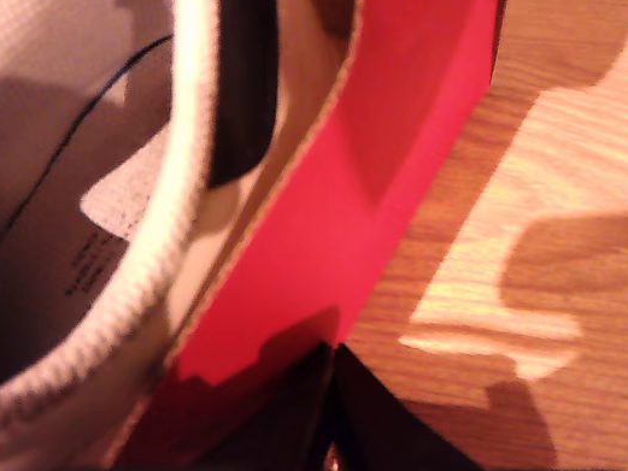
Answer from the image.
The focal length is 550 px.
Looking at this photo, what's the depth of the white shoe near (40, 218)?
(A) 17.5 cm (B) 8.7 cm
A
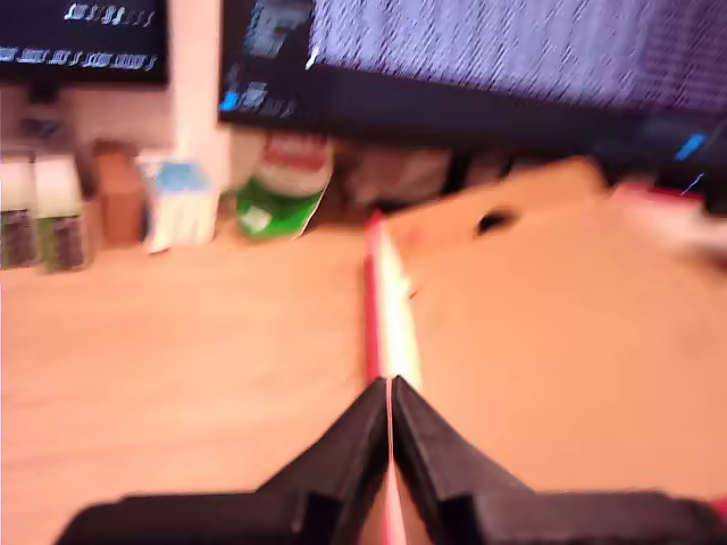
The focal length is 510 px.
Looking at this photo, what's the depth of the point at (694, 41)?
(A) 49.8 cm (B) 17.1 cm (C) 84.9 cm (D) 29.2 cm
A
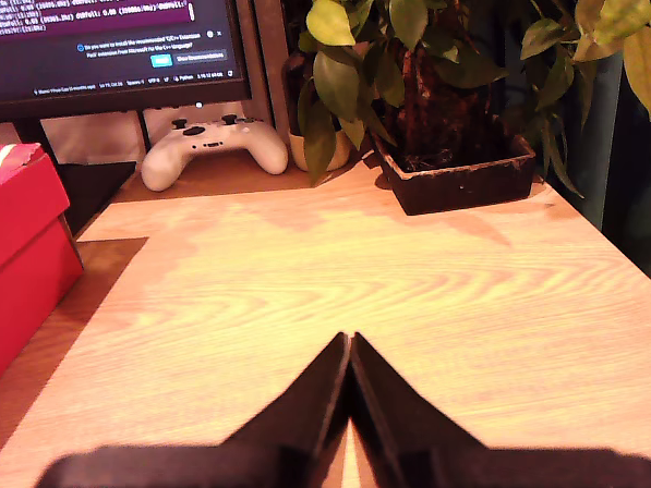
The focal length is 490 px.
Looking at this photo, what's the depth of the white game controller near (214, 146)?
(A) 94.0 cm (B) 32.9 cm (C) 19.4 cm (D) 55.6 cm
D
